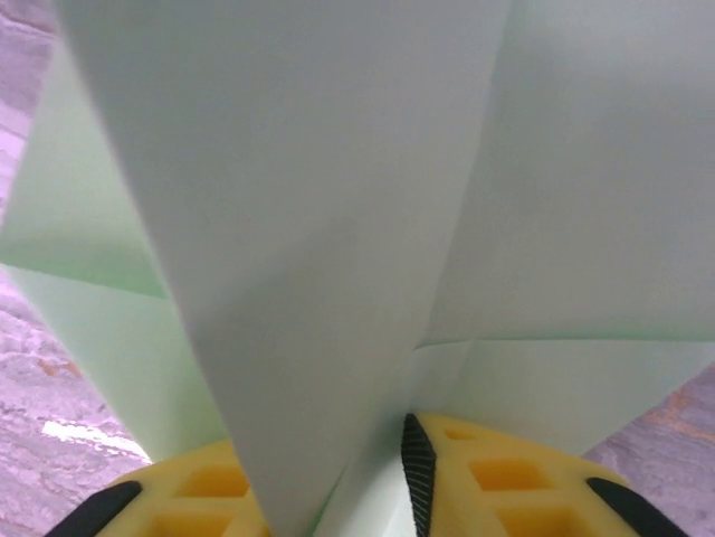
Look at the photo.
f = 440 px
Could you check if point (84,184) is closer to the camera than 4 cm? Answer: no
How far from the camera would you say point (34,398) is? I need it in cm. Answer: 10.7 cm
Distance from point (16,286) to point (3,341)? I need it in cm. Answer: 1.7 cm
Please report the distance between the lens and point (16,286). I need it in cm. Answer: 9.7 cm
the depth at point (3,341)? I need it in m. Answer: 0.103 m
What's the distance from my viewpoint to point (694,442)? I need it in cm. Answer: 8.4 cm
